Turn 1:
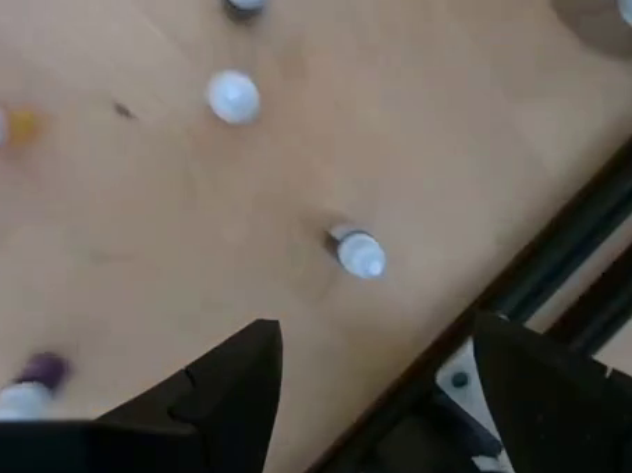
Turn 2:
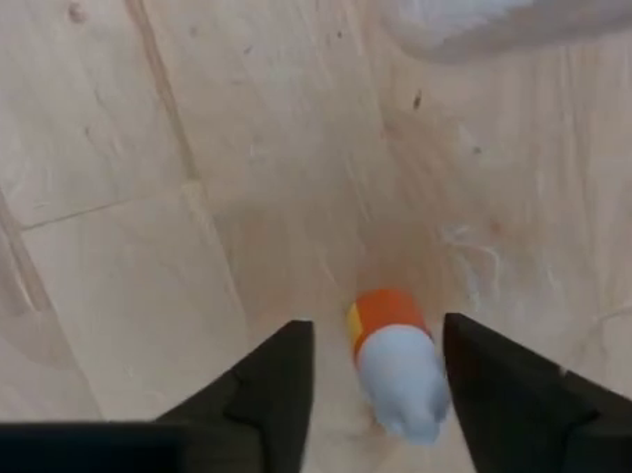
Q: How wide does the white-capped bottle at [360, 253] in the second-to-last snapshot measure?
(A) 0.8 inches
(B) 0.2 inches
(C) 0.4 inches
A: A
